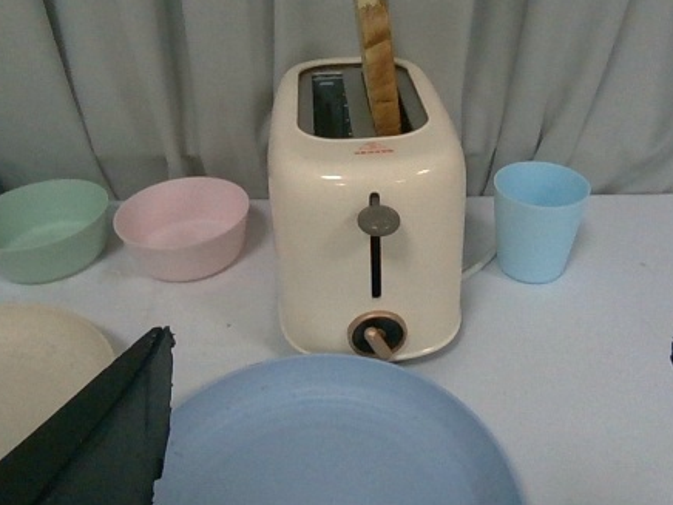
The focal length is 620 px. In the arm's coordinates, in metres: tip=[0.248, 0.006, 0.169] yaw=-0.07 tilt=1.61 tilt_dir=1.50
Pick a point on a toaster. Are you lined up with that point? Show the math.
Toaster: at (368, 207)
Going straight down, the gripper lands: below the image
Offset right in the image ≈ -0.001 m
Offset up in the image ≈ 0.232 m
Image right, in the arm's axes = (cos(yaw), sin(yaw)) = (cos(-0.07), sin(-0.07)) = (0.998, -0.070)
Image up, in the arm's axes = (-sin(yaw), cos(yaw)) = (0.070, 0.998)
Move = offset right × image right + offset up × image up = -0.001 × (0.998, -0.070) + 0.232 × (0.070, 0.998) = (0.015, 0.232) m
Target = tip + move = (0.248, 0.006) + (0.015, 0.232) = (0.263, 0.238) m
Length of the move = √(0.015² + 0.232²) = 0.232 m
Lined up (within 0.02 m)? 0.232 ≥ 0.02, so no
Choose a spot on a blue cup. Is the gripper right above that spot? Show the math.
Blue cup: at (528, 240)
Going straight down, the gripper lands: below the image
Offset right in the image ≈ 0.128 m
Offset up in the image ≈ 0.338 m
Image right, in the arm's axes = (cos(yaw), sin(yaw)) = (cos(-0.07), sin(-0.07)) = (0.998, -0.070)
Image up, in the arm's axes = (-sin(yaw), cos(yaw)) = (0.070, 0.998)
Move = offset right × image right + offset up × image up = 0.128 × (0.998, -0.070) + 0.338 × (0.070, 0.998) = (0.151, 0.328) m
Target = tip + move = (0.248, 0.006) + (0.151, 0.328) = (0.399, 0.334) m
Length of the move = √(0.151² + 0.328²) = 0.361 m
Lined up (within 0.02 m)? 0.361 ≥ 0.02, so no
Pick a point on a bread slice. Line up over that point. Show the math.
Bread slice: at (371, 3)
Going straight down, the gripper lands: below the image
Offset right in the image ≈ 0.005 m
Offset up in the image ≈ 0.339 m
Image right, in the arm's axes = (cos(yaw), sin(yaw)) = (cos(-0.07), sin(-0.07)) = (0.998, -0.070)
Image up, in the arm's axes = (-sin(yaw), cos(yaw)) = (0.070, 0.998)
Move = offset right × image right + offset up × image up = 0.005 × (0.998, -0.070) + 0.339 × (0.070, 0.998) = (0.029, 0.338) m
Target = tip + move = (0.248, 0.006) + (0.029, 0.338) = (0.277, 0.344) m
Length of the move = √(0.029² + 0.338²) = 0.339 m
Lined up to begin with (within 0.02 m)? 0.339 ≥ 0.02, so no
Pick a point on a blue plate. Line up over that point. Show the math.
Blue plate: at (306, 454)
Going straight down, the gripper lands: below the image
Offset right in the image ≈ -0.041 m
Offset up in the image ≈ 0.175 m
Image right, in the arm's axes = (cos(yaw), sin(yaw)) = (cos(-0.07), sin(-0.07)) = (0.998, -0.070)
Image up, in the arm's axes = (-sin(yaw), cos(yaw)) = (0.070, 0.998)
Move = offset right × image right + offset up × image up = -0.041 × (0.998, -0.070) + 0.175 × (0.070, 0.998) = (-0.029, 0.178) m
Target = tip + move = (0.248, 0.006) + (-0.029, 0.178) = (0.219, 0.184) m
Length of the move = √((-0.029)² + 0.178²) = 0.180 m
Lined up to begin with (within 0.02 m)? 0.180 ≥ 0.02, so no
